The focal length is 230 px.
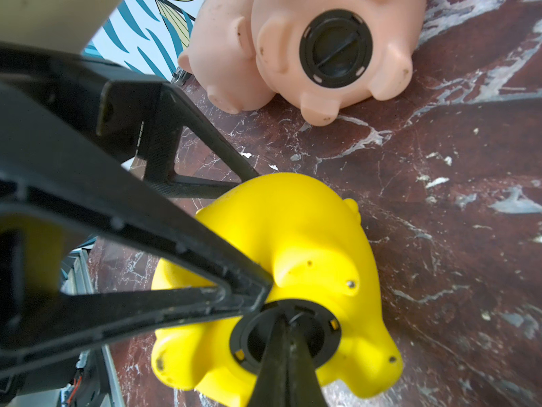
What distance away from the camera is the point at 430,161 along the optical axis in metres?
0.14

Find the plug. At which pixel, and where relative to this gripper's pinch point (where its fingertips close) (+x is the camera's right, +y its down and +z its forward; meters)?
(319, 335), offset (0.013, -0.001, -0.006)

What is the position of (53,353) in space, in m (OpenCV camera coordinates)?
(-0.057, 0.037, 0.065)

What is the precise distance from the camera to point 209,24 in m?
0.21

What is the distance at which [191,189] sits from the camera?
0.512 feet

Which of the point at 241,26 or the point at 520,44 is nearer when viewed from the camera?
the point at 520,44

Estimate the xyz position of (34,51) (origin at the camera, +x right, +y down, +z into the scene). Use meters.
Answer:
(-0.076, -0.046, 0.078)

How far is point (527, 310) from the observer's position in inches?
3.80

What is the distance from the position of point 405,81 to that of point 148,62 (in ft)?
2.18

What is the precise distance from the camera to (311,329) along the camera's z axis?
0.09 metres

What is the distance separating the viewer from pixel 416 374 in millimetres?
115

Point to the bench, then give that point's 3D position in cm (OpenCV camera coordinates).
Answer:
[493,212], at (11.8, 0.4, 11.4)

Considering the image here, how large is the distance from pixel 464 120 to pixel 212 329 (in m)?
0.18

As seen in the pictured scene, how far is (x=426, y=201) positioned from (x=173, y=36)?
729 mm

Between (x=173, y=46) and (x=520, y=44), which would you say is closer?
(x=520, y=44)

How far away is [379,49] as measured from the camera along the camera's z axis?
12.9 centimetres

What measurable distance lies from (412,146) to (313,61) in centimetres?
8.5

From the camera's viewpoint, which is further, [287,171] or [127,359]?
[127,359]

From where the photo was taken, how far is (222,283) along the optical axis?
7.0 cm
